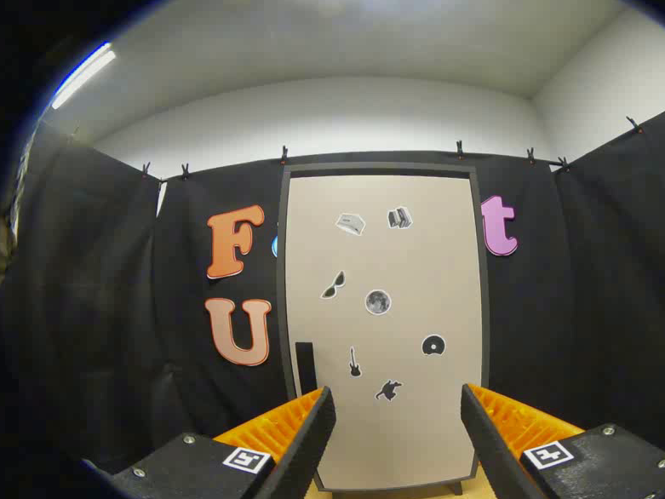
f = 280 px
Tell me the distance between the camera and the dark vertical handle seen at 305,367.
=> about 16.1 inches
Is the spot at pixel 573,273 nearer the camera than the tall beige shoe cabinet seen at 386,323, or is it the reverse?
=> the tall beige shoe cabinet seen at 386,323
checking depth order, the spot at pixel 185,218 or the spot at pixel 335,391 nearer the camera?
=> the spot at pixel 335,391
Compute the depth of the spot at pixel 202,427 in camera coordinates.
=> about 34.4 inches
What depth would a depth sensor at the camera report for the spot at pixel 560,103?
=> about 44.5 inches
